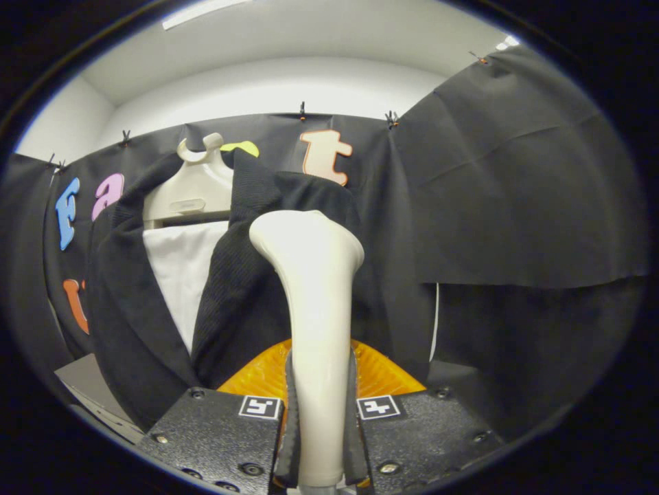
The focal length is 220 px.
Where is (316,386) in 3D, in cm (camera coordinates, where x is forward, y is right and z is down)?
(8.9, -0.6, 7.9)

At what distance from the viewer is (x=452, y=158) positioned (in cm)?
53.5

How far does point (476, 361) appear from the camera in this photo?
1.767 feet

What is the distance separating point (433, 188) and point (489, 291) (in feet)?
1.39

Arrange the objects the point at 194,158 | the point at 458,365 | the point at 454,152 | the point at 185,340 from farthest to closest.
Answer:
the point at 458,365 > the point at 454,152 > the point at 194,158 > the point at 185,340

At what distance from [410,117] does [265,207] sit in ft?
2.66

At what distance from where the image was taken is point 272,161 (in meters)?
0.74

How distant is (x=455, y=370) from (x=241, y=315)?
0.87 m

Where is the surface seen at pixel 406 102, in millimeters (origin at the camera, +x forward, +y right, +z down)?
(931, 441, -950)

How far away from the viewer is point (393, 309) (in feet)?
2.65

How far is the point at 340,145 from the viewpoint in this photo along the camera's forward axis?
2.608 feet

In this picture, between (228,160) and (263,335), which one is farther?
(228,160)

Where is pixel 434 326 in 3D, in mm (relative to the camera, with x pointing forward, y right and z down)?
(752, 416, 357)

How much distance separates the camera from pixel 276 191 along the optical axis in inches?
9.22

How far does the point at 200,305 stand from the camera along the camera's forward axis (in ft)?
0.59

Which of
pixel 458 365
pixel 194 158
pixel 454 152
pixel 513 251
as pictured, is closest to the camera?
pixel 194 158

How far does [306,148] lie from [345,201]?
640mm

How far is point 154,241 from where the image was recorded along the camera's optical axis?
189mm

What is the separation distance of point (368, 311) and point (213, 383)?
8.11 inches

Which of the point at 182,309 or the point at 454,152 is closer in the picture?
the point at 182,309

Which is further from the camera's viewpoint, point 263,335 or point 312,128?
point 312,128

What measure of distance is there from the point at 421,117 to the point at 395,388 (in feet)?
2.88

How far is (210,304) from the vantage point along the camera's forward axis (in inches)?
7.03
